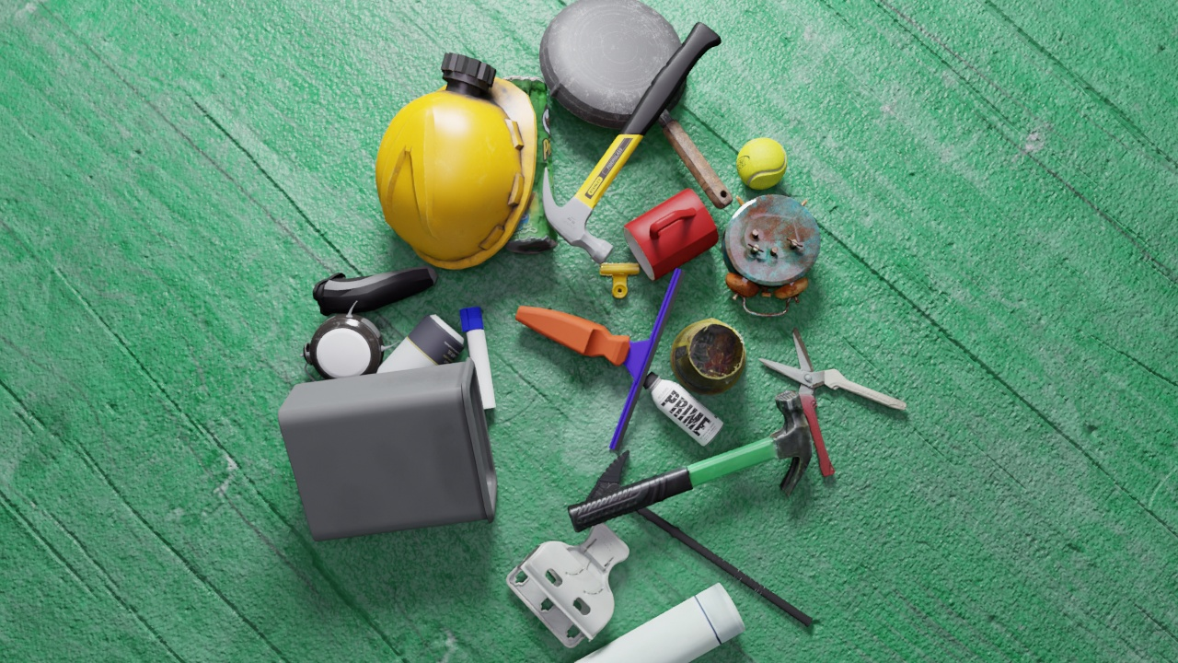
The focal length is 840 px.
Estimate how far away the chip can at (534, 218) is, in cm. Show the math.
Edges: (531, 77), (530, 254)
True size across the line of sight ≈ 23.1 cm
Apparent size = sqrt((531 - 530)^2 + (254 - 77)^2) = 177 px
Distance = focal length * true size / apparent size = 840 * 23.1 / 177 = 109.6 cm
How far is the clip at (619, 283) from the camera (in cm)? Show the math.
Edges: (599, 270), (640, 270)
True size across the line of sight ≈ 5.4 cm
Apparent size = 640 - 599 = 41 px
Distance = focal length * true size / apparent size = 840 * 5.4 / 41 = 110.6 cm
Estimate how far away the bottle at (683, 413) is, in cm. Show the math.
Edges: (646, 377), (715, 436)
True size across the line of sight ≈ 11.7 cm
Apparent size = sqrt((715 - 646)^2 + (436 - 377)^2) = 91 px
Distance = focal length * true size / apparent size = 840 * 11.7 / 91 = 108.0 cm
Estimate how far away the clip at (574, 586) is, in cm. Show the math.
Edges: (539, 619), (622, 540)
True size across the line of sight ≈ 14.3 cm
Apparent size = sqrt((622 - 539)^2 + (619 - 540)^2) = 115 px
Distance = focal length * true size / apparent size = 840 * 14.3 / 115 = 104.5 cm
